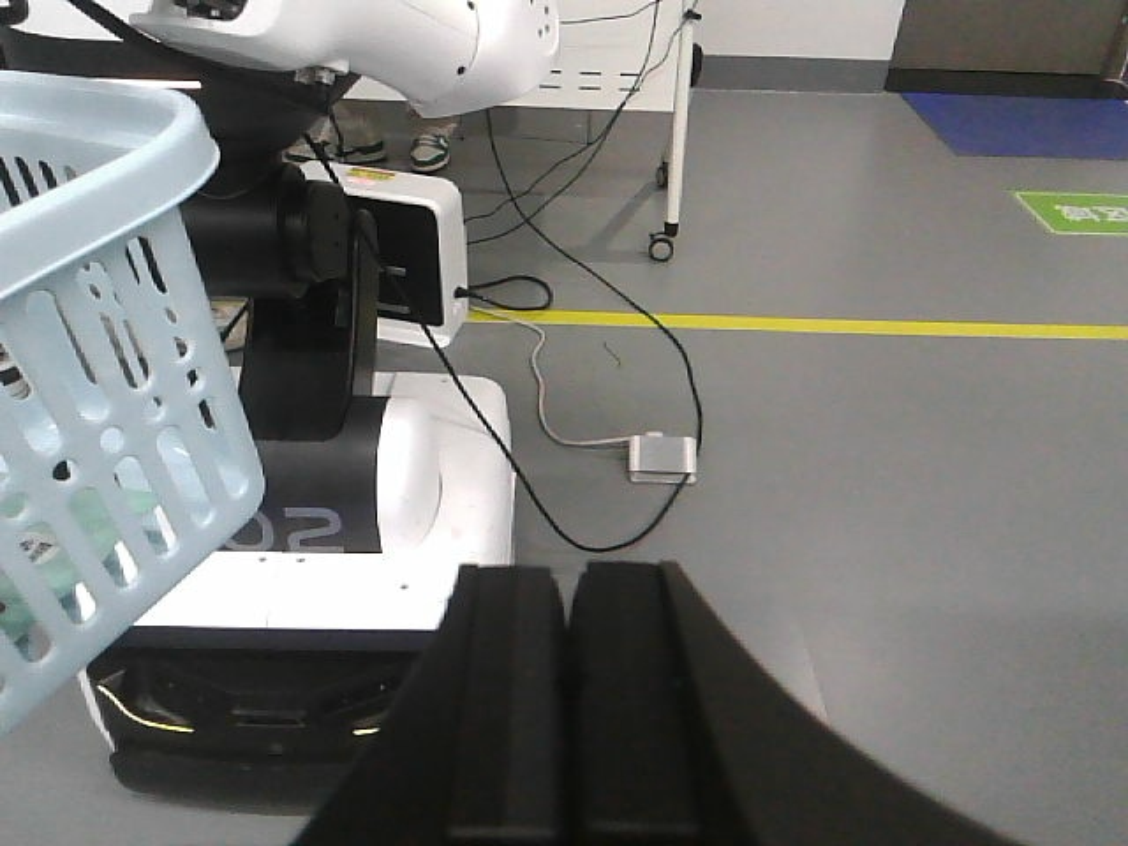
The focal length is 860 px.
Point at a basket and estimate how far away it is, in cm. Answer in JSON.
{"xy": [131, 474], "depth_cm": 30.0}
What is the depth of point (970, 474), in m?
1.466
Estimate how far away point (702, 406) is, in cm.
161.8
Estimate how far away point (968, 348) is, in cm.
179.9
